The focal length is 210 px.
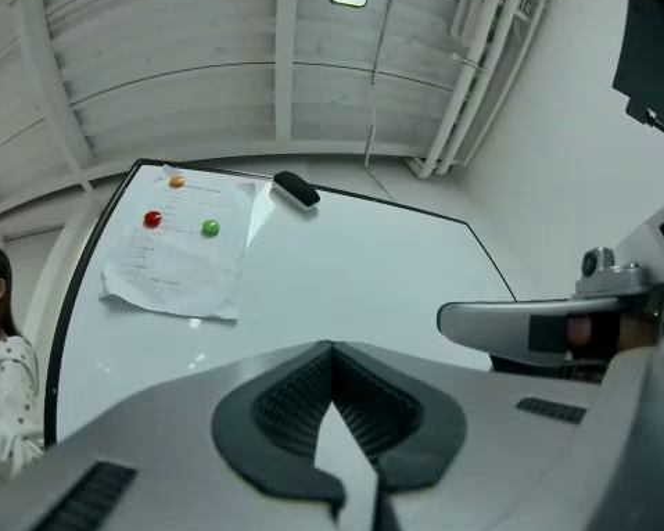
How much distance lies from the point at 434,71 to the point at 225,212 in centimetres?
189.7

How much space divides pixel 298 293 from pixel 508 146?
1.917m

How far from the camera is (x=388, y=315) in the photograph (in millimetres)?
382

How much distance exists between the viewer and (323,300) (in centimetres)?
34.6

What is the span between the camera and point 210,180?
0.385 m

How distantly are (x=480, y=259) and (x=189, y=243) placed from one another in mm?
902

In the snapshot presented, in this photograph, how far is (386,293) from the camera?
0.410m

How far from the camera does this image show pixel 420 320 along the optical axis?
40.6cm

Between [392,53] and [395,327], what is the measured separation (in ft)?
5.689

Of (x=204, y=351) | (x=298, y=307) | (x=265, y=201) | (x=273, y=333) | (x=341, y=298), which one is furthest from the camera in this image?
(x=265, y=201)

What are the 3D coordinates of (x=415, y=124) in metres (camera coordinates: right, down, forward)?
(0.741, -1.228, 1.527)

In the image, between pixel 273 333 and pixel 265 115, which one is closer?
pixel 273 333

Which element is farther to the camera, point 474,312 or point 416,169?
point 416,169

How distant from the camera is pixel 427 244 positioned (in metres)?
0.587

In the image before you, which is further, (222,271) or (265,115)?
(265,115)

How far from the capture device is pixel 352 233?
472mm

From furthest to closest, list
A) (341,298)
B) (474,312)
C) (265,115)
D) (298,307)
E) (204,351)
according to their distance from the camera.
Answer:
(265,115), (341,298), (298,307), (204,351), (474,312)

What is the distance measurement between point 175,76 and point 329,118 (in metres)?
1.130

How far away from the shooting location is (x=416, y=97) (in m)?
1.323

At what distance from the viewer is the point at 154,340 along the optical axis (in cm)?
21.2

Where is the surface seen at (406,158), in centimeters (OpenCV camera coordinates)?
(70.1, -98.0, 173.0)

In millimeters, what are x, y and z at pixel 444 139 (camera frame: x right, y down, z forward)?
(853, -932, 1298)

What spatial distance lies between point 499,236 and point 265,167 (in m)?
1.916
